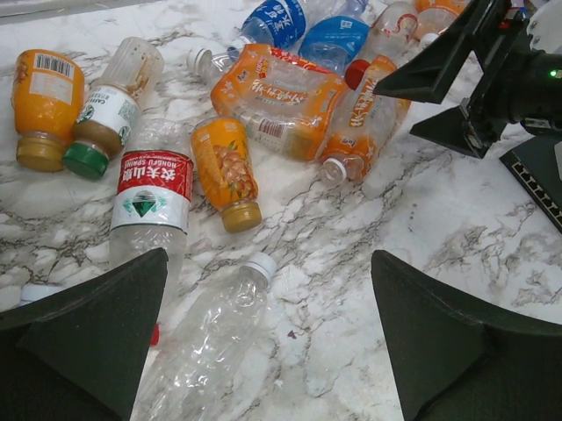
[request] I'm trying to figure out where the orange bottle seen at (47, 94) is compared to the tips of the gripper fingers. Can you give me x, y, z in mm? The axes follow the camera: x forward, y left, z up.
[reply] [189, 228, 139]
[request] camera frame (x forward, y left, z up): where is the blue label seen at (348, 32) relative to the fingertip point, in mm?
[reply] [323, -95, 270]
